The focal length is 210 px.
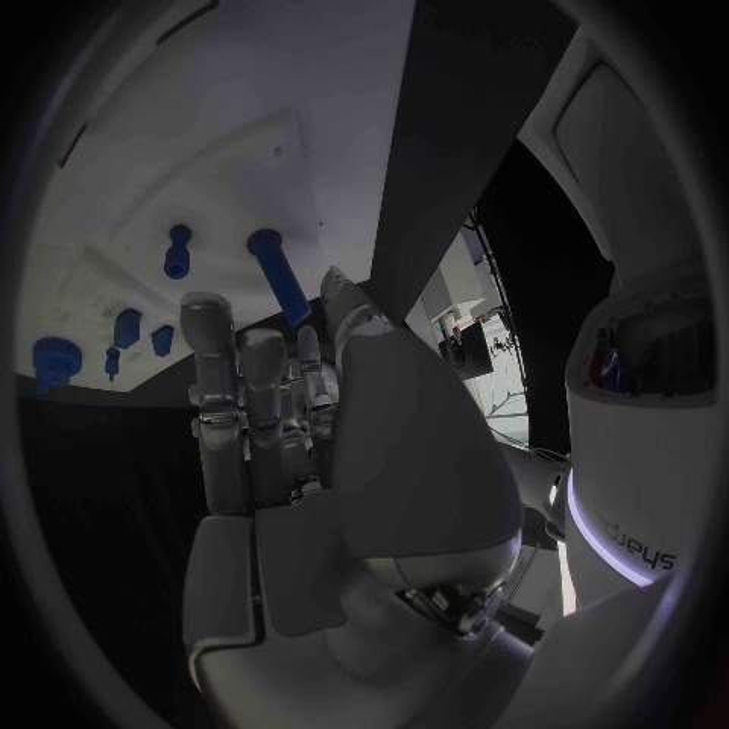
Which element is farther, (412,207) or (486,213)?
(486,213)

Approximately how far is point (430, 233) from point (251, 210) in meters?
0.163

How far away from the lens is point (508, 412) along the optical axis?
2969mm

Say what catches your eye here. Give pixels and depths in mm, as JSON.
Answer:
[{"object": "slender blue peg", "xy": [278, 274], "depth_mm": 107}]

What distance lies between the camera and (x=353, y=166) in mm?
95

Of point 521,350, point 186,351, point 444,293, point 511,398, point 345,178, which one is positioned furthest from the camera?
point 511,398

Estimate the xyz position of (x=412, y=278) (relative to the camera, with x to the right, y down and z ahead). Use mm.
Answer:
(73, -93, 267)

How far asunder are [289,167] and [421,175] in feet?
0.289

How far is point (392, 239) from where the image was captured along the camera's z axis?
17.4cm

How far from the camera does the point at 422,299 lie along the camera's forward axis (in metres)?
1.625

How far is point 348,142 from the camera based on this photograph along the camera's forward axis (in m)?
0.081

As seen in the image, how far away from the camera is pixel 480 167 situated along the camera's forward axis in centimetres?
11.4

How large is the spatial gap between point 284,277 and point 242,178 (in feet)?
0.160

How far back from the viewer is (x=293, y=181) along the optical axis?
0.086 m

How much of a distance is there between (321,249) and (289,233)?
0.036 m

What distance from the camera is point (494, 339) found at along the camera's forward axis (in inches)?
119.61

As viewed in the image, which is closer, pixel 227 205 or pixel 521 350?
pixel 227 205

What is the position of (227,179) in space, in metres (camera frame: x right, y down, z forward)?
(-0.060, -0.067, 0.068)
